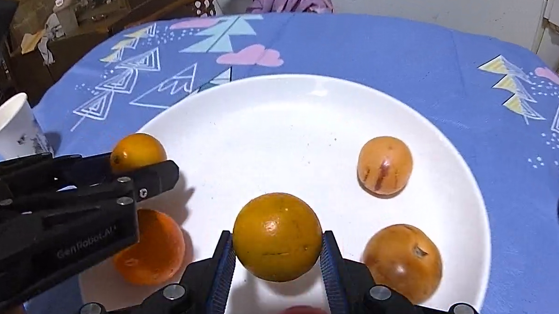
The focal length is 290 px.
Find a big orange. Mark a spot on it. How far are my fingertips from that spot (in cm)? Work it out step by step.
Where the fingertips would meet: pixel (281, 245), depth: about 12.9 cm
Big orange: pixel (277, 236), depth: about 10.4 cm
Forward = object depth - fingertip depth = 10.4 - 12.9 = -2.5 cm
Right of the fingertips: about -0.1 cm
Down from the fingertips: about -1.1 cm
Total distance = sqrt(forward^2 + right^2 + down^2) = sqrt((-2.5)^2 + (-0.1)^2 + (-1.1)^2) = 2.7 cm
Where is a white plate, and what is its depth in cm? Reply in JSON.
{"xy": [249, 138], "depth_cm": 23.3}
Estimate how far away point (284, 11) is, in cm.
83.1
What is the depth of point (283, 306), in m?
0.147
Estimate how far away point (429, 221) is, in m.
0.165
